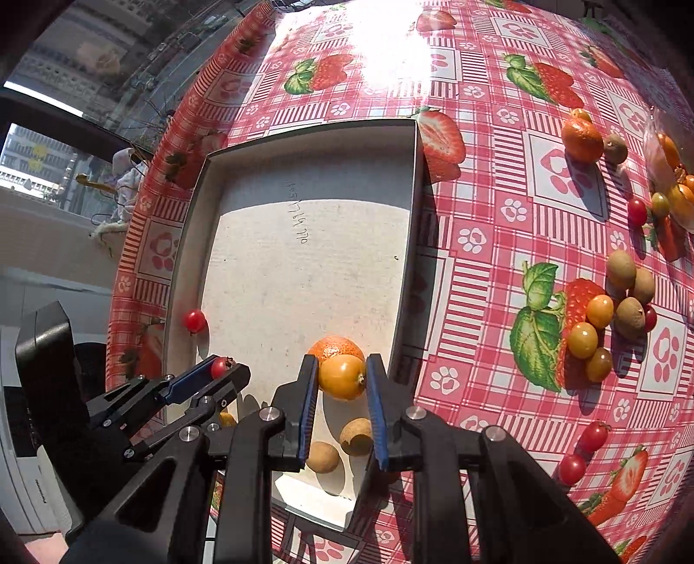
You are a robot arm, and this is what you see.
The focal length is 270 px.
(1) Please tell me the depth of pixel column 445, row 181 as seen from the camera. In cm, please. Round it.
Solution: 17 cm
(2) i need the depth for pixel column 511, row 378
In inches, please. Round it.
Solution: 6 in
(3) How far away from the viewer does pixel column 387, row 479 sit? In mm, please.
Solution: 161 mm
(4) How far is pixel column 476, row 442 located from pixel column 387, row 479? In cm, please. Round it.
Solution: 13 cm
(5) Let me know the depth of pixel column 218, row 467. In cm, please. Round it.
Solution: 6 cm
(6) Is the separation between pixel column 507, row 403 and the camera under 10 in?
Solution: yes
